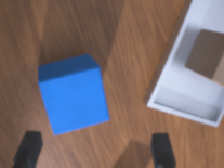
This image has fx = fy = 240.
**how far past the block at (73,93) is the surface at (206,42), depth-wise
Use centimeters.**
5.0 cm

**which one is more distant the surface at (210,22) or the surface at (5,72)**
The surface at (210,22)

**Depth comparison between the surface at (5,100) and the surface at (132,133): which is farther?**
The surface at (132,133)

